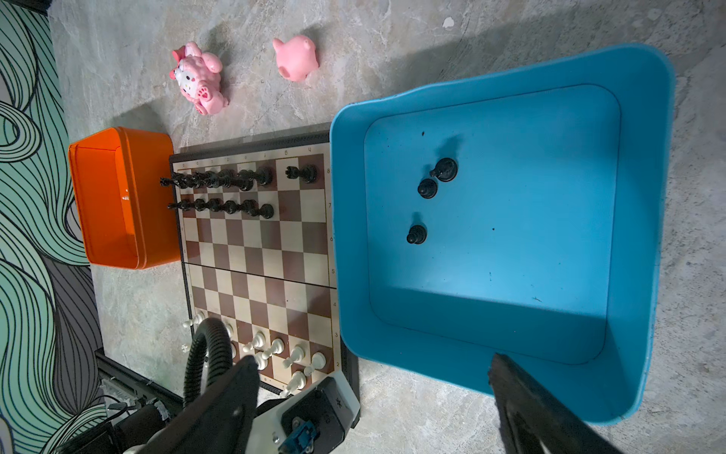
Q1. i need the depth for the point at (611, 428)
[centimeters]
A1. 18

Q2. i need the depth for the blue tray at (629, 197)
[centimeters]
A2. 15

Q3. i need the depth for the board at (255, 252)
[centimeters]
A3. 30

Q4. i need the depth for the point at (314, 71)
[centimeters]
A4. 26

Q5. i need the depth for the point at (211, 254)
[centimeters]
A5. 34

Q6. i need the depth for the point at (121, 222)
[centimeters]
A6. 46

